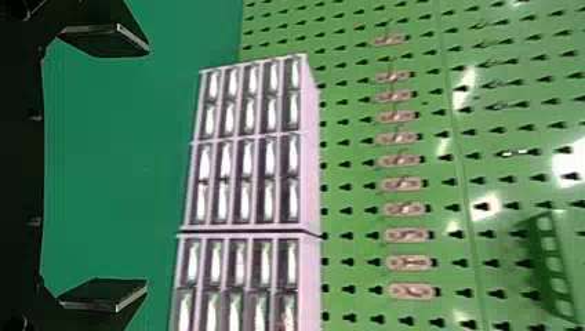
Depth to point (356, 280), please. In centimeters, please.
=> 56.5 cm.
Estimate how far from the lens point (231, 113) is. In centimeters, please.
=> 56.6 cm.
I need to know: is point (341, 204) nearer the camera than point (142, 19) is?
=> No.
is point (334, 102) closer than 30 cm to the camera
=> No.
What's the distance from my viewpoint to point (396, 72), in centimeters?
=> 67.0 cm.
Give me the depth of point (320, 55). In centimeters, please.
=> 73.6 cm.
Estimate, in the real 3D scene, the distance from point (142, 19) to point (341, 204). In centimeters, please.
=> 48.0 cm.
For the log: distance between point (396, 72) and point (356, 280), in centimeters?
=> 45.7 cm.
